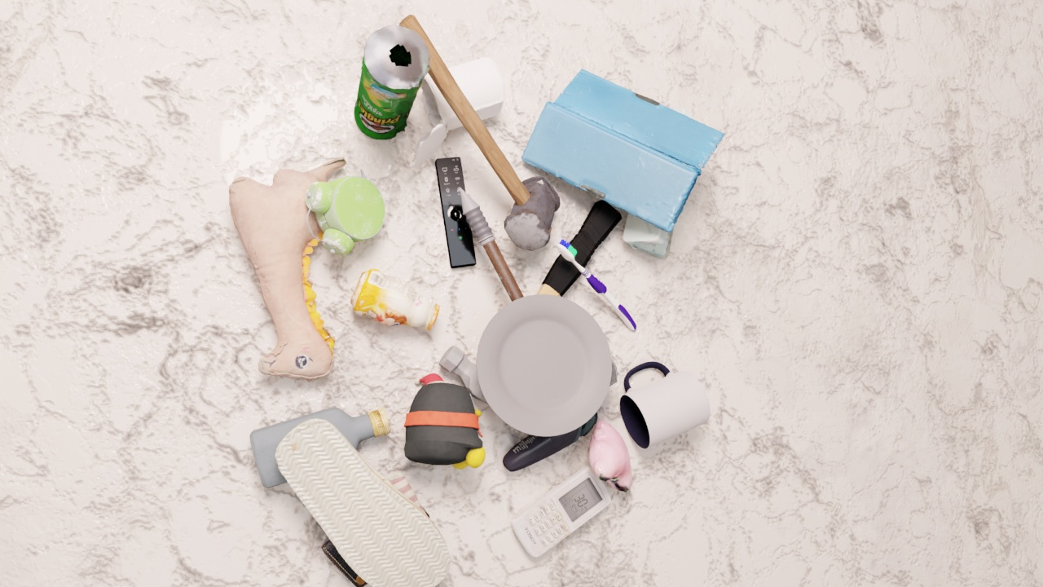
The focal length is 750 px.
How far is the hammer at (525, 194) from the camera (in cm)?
93.6
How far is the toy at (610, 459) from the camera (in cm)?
100.8
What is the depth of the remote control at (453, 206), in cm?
101.2
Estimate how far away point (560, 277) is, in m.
1.003
